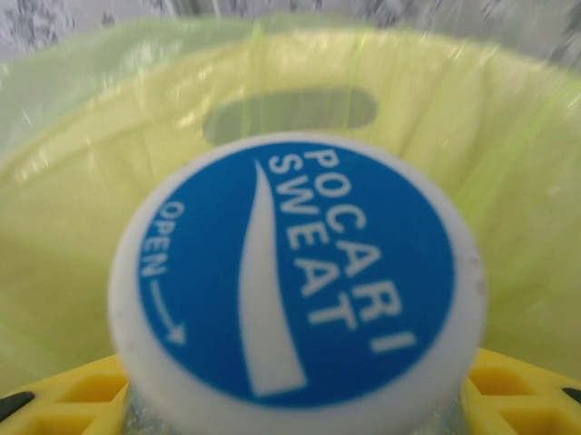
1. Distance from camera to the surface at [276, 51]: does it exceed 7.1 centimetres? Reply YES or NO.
YES
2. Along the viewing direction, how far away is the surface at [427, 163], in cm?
Looks like 18.5 centimetres.
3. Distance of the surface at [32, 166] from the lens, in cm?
13.1 centimetres.
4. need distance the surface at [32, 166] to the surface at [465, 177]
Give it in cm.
Looks like 19.0 centimetres.
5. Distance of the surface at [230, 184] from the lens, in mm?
Maybe 67 millimetres.
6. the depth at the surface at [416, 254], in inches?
Somewhere near 2.3 inches.
